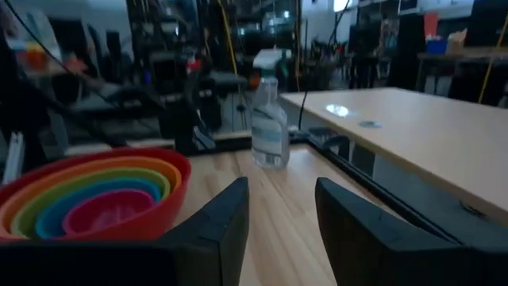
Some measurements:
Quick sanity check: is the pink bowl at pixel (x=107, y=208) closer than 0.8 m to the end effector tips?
Yes
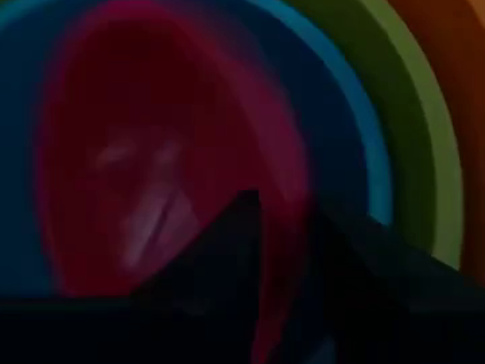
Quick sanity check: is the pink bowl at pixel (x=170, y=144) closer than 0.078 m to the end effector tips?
Yes
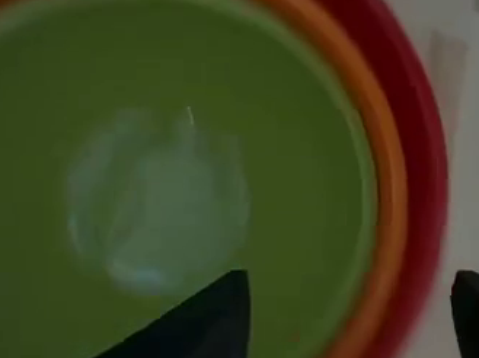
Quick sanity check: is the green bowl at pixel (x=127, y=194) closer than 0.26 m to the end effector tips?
Yes
